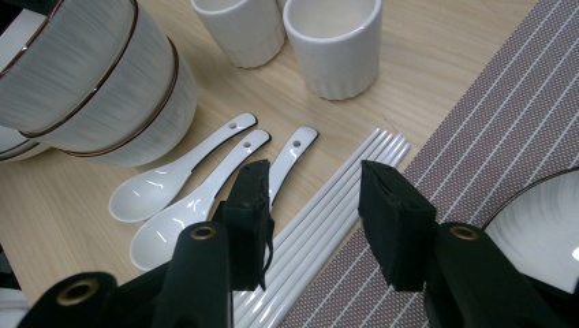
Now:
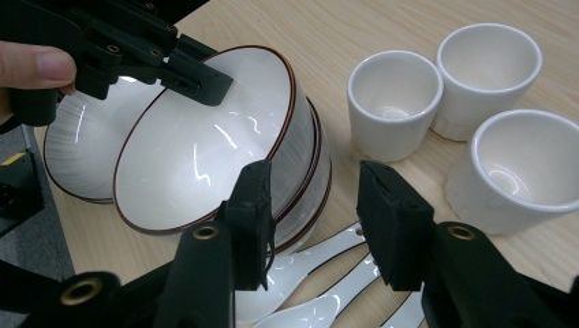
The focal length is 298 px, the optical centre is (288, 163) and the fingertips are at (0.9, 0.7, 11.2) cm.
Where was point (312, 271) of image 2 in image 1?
[194, 167]
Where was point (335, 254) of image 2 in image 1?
[212, 149]
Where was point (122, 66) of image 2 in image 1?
out of view
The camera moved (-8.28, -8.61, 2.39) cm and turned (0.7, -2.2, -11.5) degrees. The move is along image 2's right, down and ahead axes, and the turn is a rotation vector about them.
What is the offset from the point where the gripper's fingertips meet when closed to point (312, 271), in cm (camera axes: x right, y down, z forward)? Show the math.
In image 1: (194, 167)
Lens distortion: small
With the camera's turn undone = (194, 167) rotated by (-0.7, 2.2, 11.5) degrees = (207, 153)
Parallax in y = 153 - 271 = -118 px
Pixels from centre = 153 - 163 = -10 px
Depth = (focal length * move down - pixels from centre * move ahead) / parallax = (298 * (-8.61) - (-10) * 2.39) / (-118) = (-2565.78 - (-23.9)) / (-118) = -2541.88 / (-118) = 21.5 cm
Right of the camera = (x - centre x) * depth / focal length = (312 - 288) * 21.5 / 298 = 1.7 cm
Down from the camera = (y - centre y) * depth / focal length = (271 - 163) * 21.5 / 298 = 7.8 cm
From the fingertips = (right, down, depth) - fingertips = (1.7, 7.8, 21.5) - (0.9, 0.7, 11.2) = (0.8, 7.1, 10.3) cm
If I closed now, would that point be between the fingertips? no
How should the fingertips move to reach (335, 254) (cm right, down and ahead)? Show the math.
In image 1: (212, 149)
Lens distortion: small
With the camera's turn undone = (212, 149) rotated by (-0.7, 2.2, 11.5) degrees = (228, 139)
Parallax in y = 139 - 254 = -115 px
Pixels from centre = 139 - 163 = -24 px
Depth = (focal length * move down - pixels from centre * move ahead) / parallax = (298 * (-8.61) - (-24) * 2.39) / (-115) = (-2565.78 - (-57.36)) / (-115) = -2508.42 / (-115) = 21.8 cm
Right of the camera = (x - centre x) * depth / focal length = (335 - 288) * 21.8 / 298 = 3.4 cm
Down from the camera = (y - centre y) * depth / focal length = (254 - 163) * 21.8 / 298 = 6.7 cm
From the fingertips = (right, down, depth) - fingertips = (3.4, 6.7, 21.8) - (0.9, 0.7, 11.2) = (2.5, 6.0, 10.6) cm
If I closed now, would that point be between the fingertips? no
